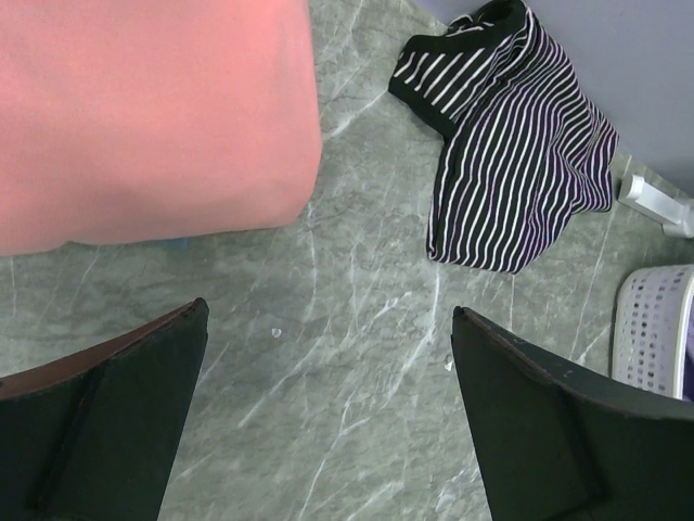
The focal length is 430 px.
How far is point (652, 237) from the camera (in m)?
0.593
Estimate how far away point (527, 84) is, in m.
0.357
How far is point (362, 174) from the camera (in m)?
0.321
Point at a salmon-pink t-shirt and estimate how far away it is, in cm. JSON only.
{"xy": [159, 119], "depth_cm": 17.3}
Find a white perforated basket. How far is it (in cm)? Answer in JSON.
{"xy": [654, 306], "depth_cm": 50.5}
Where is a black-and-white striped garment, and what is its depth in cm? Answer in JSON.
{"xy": [528, 149], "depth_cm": 38.2}
